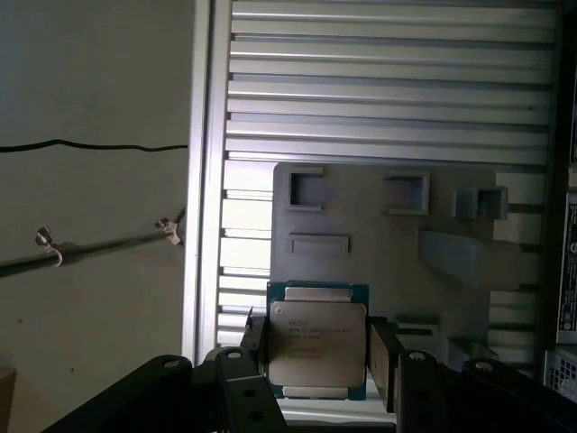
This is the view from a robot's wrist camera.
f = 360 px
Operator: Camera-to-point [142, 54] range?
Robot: 1204 mm.
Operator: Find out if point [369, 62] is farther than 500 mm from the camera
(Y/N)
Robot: N.
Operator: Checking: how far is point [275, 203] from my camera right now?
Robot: 355 mm.
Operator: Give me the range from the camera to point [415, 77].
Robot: 350 mm.
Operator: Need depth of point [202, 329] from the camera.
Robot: 372 mm.
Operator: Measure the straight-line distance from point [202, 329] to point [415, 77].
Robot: 335 mm.
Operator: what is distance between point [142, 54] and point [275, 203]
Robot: 1121 mm.
